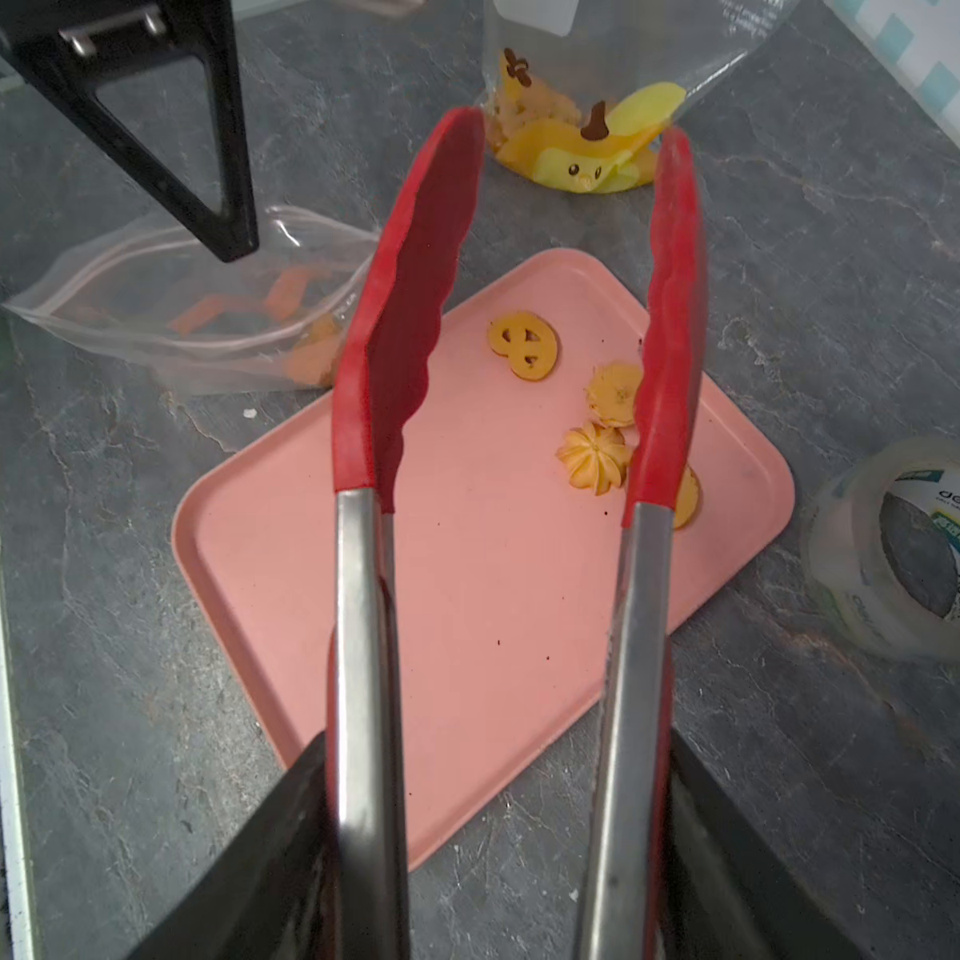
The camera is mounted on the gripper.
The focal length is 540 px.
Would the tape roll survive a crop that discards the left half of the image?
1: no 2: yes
2
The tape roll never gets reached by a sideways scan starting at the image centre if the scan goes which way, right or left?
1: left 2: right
1
